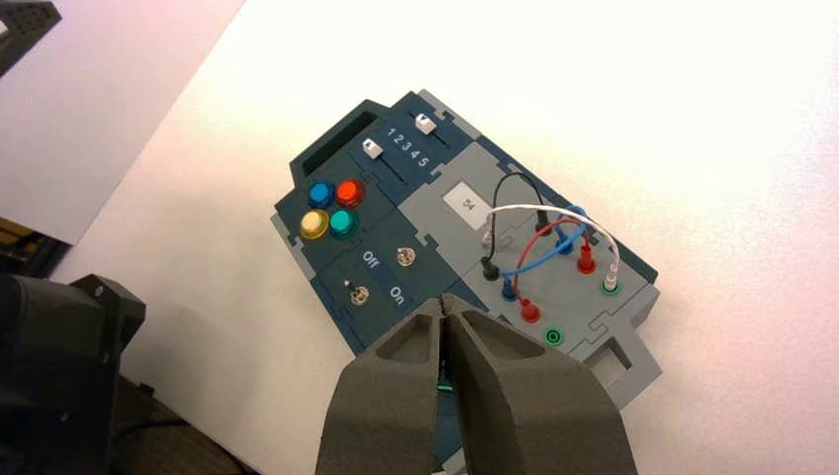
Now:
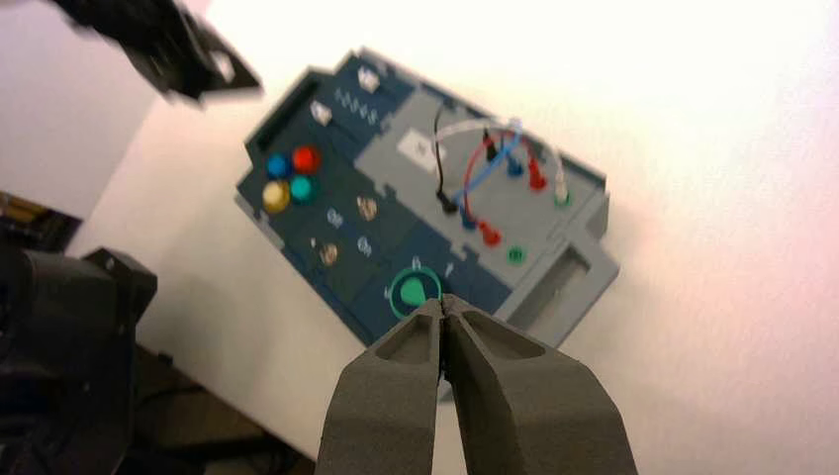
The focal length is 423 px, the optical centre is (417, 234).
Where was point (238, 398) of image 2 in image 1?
[221, 432]
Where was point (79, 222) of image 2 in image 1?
[69, 246]
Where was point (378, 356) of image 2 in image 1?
on the gripper
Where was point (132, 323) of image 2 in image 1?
[117, 352]
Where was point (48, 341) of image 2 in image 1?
[31, 369]
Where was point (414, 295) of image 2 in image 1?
hidden
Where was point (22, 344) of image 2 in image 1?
[3, 372]
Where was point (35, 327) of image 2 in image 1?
[19, 353]
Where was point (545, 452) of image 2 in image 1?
on the gripper
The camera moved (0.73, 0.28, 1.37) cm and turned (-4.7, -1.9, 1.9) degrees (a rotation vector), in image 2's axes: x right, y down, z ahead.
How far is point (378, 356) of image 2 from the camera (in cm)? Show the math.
Match in image 1: it moves with the camera, so can't triangulate
Depth ≈ 8.9 cm
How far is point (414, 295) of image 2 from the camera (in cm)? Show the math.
Match in image 1: hidden, so can't triangulate
Depth ≈ 31.4 cm
